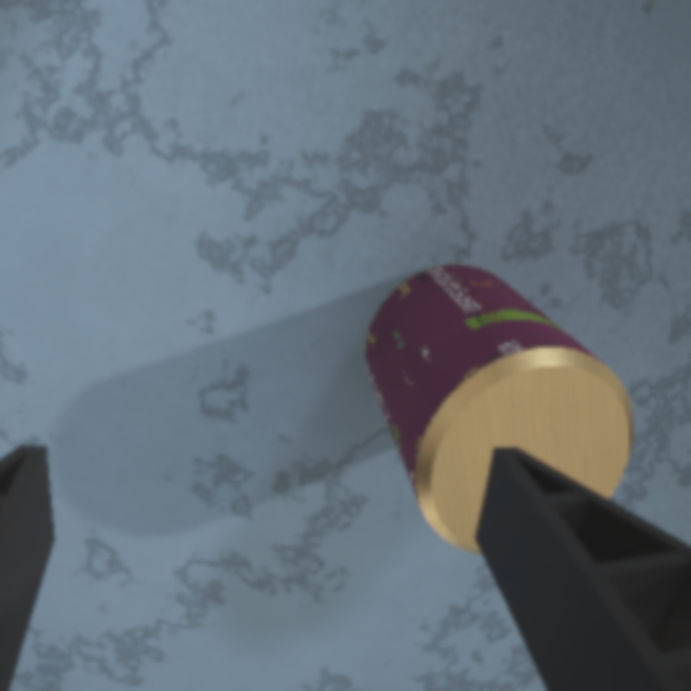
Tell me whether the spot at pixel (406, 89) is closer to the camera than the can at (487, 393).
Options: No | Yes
No
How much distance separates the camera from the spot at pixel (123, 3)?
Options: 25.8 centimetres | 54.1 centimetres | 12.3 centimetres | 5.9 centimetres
25.8 centimetres
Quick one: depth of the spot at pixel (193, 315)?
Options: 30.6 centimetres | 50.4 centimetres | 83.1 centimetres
30.6 centimetres
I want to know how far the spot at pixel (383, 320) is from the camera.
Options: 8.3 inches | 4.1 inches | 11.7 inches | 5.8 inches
11.7 inches
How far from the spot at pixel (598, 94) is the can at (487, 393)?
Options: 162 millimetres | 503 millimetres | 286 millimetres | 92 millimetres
162 millimetres
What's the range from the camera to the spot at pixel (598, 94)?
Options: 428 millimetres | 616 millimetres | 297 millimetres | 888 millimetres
297 millimetres
